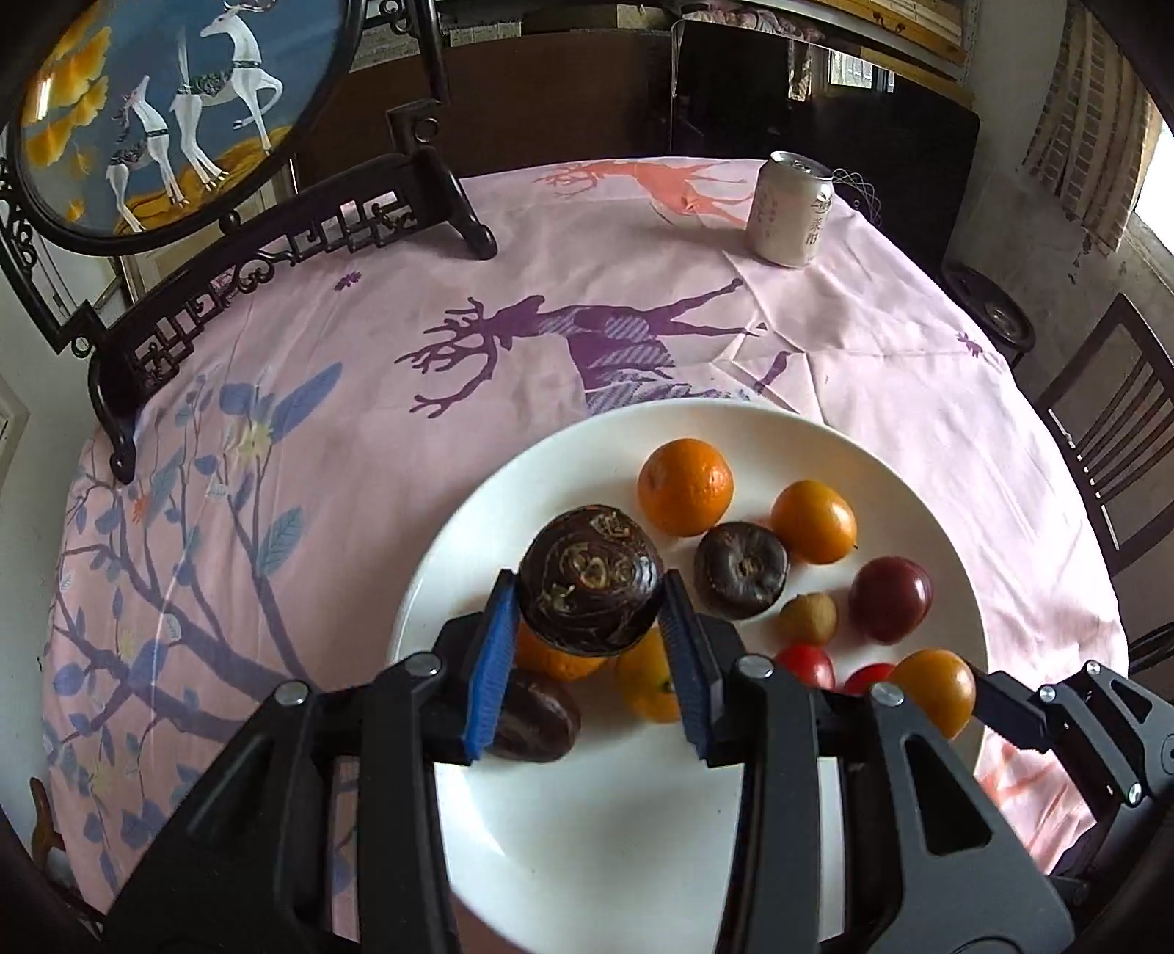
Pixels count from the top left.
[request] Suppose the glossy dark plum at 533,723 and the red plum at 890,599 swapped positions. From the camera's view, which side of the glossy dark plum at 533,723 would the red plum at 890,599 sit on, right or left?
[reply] left
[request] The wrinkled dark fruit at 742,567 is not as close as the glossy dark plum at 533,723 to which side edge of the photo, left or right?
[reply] left
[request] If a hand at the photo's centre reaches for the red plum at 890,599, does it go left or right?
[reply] right
